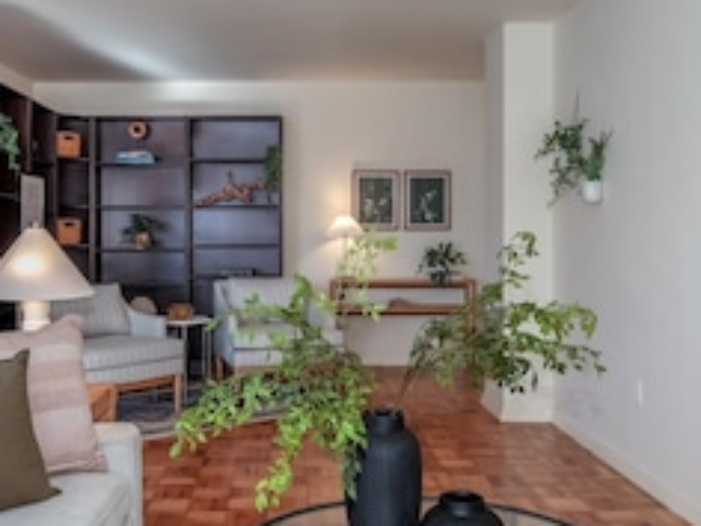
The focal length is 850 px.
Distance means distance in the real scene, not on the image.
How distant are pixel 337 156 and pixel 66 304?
2761mm

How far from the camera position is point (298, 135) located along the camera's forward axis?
7.20m

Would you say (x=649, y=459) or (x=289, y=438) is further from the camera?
(x=649, y=459)

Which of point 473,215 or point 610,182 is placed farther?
point 473,215

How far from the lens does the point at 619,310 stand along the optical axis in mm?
4332

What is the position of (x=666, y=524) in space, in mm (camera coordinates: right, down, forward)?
(1266, 1049, 3541)

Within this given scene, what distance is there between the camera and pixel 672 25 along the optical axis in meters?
3.70

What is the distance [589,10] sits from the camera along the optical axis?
4.63 metres

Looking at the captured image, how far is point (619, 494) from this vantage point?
394cm

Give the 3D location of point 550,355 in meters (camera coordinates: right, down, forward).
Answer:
(0.47, 0.21, 2.04)

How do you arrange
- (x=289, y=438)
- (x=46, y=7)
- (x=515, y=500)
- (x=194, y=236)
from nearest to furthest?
(x=289, y=438)
(x=515, y=500)
(x=46, y=7)
(x=194, y=236)

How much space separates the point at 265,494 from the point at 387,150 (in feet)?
18.6

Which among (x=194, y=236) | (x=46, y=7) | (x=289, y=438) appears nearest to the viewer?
(x=289, y=438)

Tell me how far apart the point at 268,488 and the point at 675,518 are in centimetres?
244

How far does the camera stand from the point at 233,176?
7142mm

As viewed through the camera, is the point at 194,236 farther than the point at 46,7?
Yes

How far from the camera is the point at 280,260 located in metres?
7.13

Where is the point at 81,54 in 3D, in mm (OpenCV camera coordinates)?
(-1927, -1490, 5945)

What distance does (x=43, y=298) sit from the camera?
3.20 m

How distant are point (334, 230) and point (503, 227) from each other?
2093mm

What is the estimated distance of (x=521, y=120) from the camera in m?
5.27

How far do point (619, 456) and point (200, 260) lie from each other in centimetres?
392

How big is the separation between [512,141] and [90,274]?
3.68 meters
